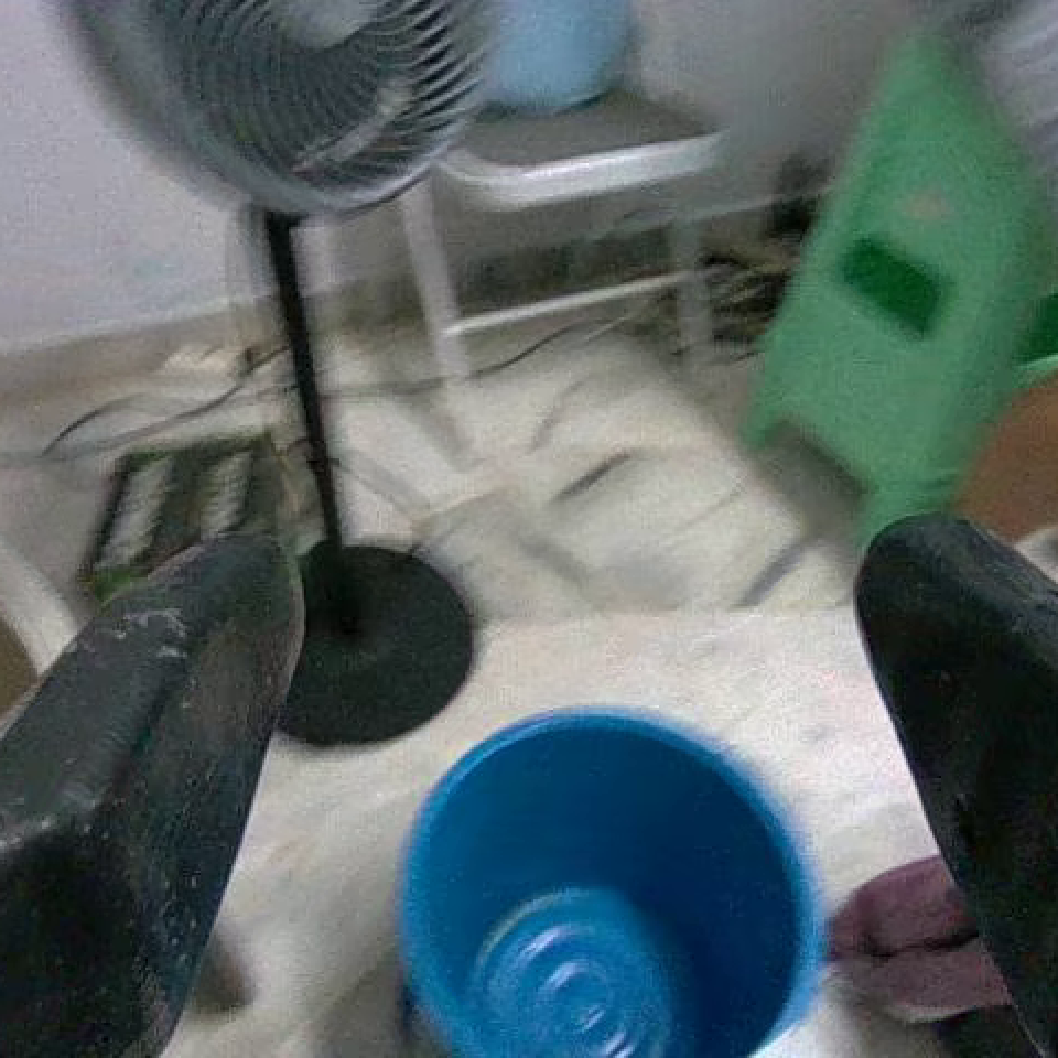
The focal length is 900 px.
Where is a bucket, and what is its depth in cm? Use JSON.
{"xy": [598, 915], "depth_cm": 79.3}
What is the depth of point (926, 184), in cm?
93.8
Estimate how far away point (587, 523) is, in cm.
113.7
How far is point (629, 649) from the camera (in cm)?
100.2
